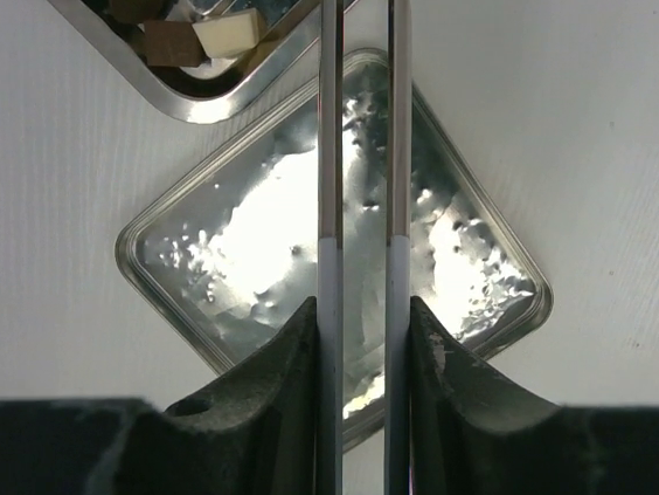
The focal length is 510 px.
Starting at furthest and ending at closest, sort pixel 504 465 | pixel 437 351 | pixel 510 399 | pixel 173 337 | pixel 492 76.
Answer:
pixel 173 337, pixel 492 76, pixel 437 351, pixel 510 399, pixel 504 465

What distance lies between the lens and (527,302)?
0.288 meters

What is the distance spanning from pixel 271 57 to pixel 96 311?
17.5 cm

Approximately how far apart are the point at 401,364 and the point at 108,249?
0.722ft

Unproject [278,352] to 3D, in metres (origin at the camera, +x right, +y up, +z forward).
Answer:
(-0.010, -0.021, 0.101)

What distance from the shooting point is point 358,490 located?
334mm

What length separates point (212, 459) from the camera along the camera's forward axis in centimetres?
4.8

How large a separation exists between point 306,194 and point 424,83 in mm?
85

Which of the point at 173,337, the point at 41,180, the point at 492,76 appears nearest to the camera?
the point at 492,76

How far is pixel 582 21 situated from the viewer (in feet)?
0.799

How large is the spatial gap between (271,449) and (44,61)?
0.265 metres

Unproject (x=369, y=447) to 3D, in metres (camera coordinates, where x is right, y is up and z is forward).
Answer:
(0.027, -0.128, 0.324)

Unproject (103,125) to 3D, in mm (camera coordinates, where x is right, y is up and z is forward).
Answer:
(-116, 63, 269)

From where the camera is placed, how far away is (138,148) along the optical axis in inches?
10.69

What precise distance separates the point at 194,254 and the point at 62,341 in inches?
3.85

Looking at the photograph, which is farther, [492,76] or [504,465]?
[492,76]

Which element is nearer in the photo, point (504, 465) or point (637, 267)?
point (504, 465)

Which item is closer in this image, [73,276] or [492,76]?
[492,76]

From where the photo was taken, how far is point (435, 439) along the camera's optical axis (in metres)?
0.077

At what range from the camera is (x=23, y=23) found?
255mm

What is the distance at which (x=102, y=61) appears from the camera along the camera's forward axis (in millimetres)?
259

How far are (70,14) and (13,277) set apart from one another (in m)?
0.147

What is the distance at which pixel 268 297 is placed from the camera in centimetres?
29.3
